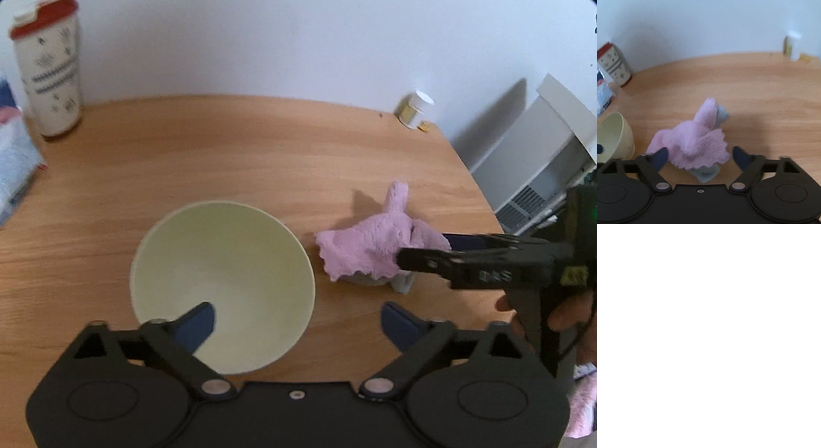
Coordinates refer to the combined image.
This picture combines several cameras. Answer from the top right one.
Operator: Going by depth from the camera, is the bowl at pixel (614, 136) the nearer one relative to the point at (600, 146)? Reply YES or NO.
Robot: NO
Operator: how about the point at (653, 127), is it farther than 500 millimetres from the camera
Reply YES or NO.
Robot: NO
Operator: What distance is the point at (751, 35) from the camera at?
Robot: 26.8 centimetres
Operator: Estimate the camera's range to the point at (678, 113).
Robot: 22.9 centimetres
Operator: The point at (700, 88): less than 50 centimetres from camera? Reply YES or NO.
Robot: YES
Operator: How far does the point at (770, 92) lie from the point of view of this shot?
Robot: 20.7 centimetres
